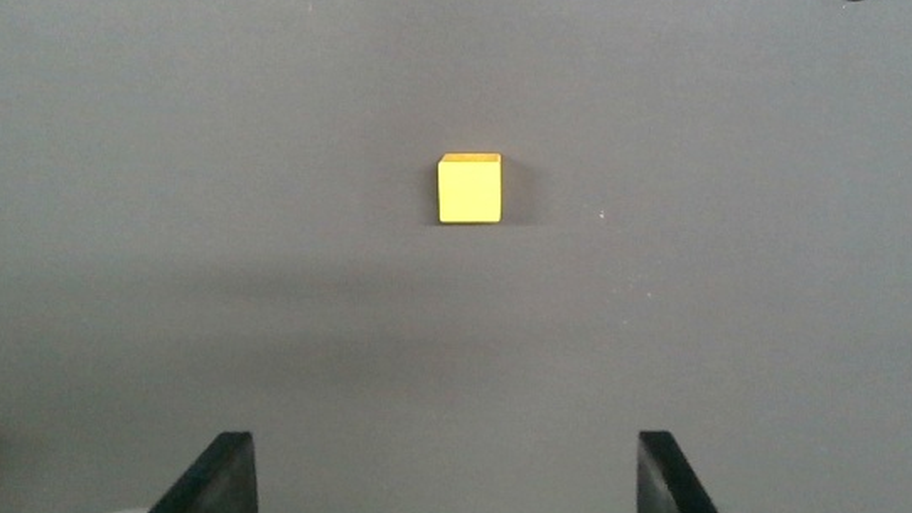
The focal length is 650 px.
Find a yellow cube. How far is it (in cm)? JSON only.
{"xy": [469, 178], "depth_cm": 53.0}
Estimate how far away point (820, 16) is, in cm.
53.3
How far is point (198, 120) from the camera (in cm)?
57.8
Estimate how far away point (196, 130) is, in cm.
58.0
